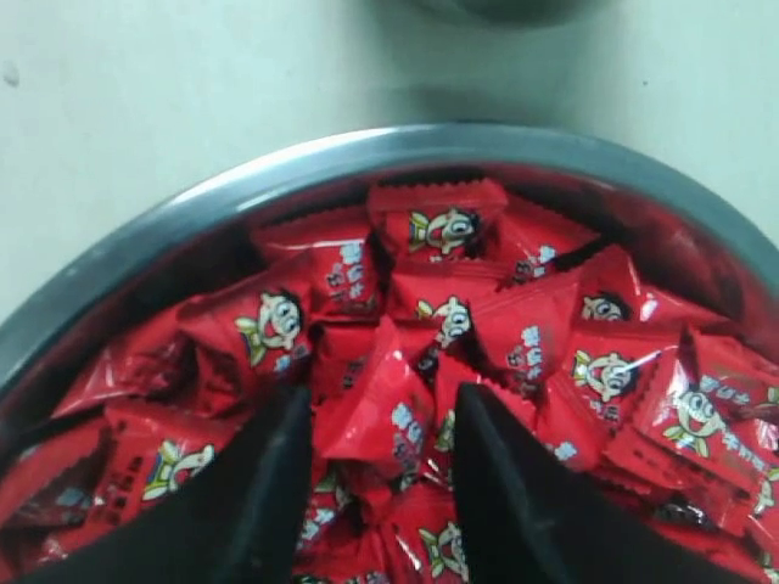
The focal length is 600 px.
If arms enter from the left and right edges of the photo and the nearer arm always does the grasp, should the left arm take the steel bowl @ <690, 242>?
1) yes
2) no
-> 2
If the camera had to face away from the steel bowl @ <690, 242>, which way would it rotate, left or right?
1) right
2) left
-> 2
